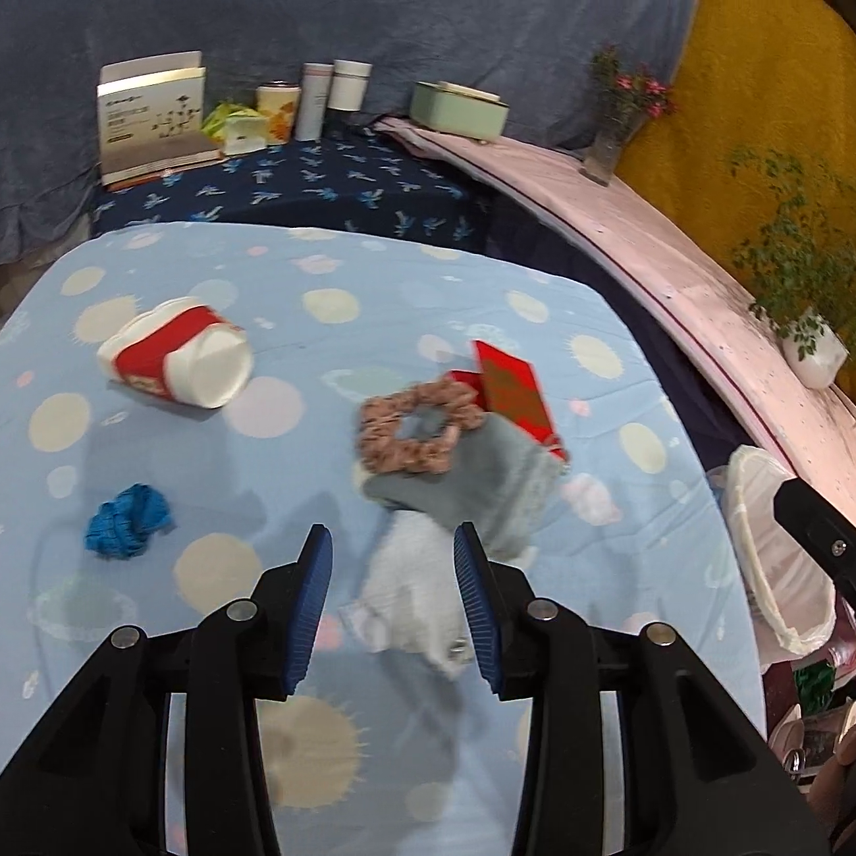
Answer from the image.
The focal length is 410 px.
Query: Does the brown hair scrunchie measure less than 100 mm from side to side?
Result: yes
Query: How far is the paper cup at (179,351) from the brown hair scrunchie at (384,453)? (in millimetres) Digits only.
Result: 128
Query: Give me the range from the camera to the paper cup at (179,351). (in millimetres) Digits only.
Result: 199
Query: camera to the brown hair scrunchie distance pls
(in millimetres) Digits only.
Result: 224
